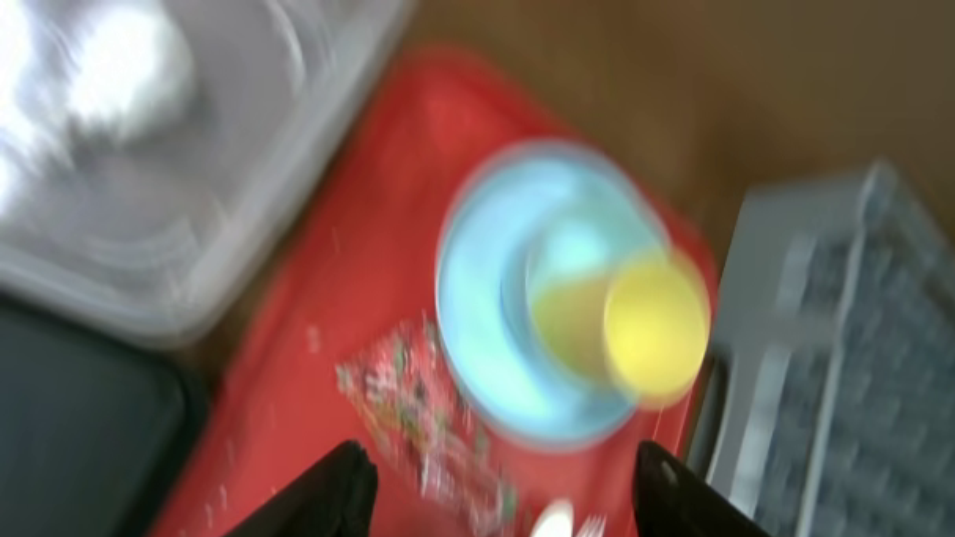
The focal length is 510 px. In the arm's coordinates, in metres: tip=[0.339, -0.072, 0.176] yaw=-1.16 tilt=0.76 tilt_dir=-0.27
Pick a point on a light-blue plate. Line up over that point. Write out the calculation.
Light-blue plate: at (546, 178)
Going straight down, the gripper lands at: (307, 384)
Offset right in the picture ~ 0.139 m
Offset up in the picture ~ 0.127 m
Picture right, in the arm's axes = (cos(yaw), sin(yaw)) = (cos(-1.16), sin(-1.16)) = (0.399, -0.917)
Picture up, in the arm's axes = (-sin(yaw), cos(yaw)) = (0.917, 0.399)
Move = offset right * picture right + offset up * picture up = 0.139 * (0.399, -0.917) + 0.127 * (0.917, 0.399) = (0.172, -0.077) m
New position = tip + move = (0.339, -0.072) + (0.172, -0.077) = (0.511, -0.149) m
Distance to move = sqrt(0.172**2 + (-0.077)**2) = 0.188 m
Lined up before moving (within 0.02 m)? 0.188 >= 0.02, so no
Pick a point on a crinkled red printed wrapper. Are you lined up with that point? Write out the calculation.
Crinkled red printed wrapper: at (397, 383)
Going straight down, the gripper lands at: (307, 384)
Offset right in the picture ~ 0.047 m
Offset up in the picture ~ -0.001 m
Picture right, in the arm's axes = (cos(yaw), sin(yaw)) = (cos(-1.16), sin(-1.16)) = (0.399, -0.917)
Picture up, in the arm's axes = (-sin(yaw), cos(yaw)) = (0.917, 0.399)
Move = offset right * picture right + offset up * picture up = 0.047 * (0.399, -0.917) + (-0.001) * (0.917, 0.399) = (0.018, -0.043) m
New position = tip + move = (0.339, -0.072) + (0.018, -0.043) = (0.357, -0.115) m
Distance to move = sqrt(0.018**2 + (-0.043)**2) = 0.047 m
Lined up (within 0.02 m)? 0.047 >= 0.02, so no
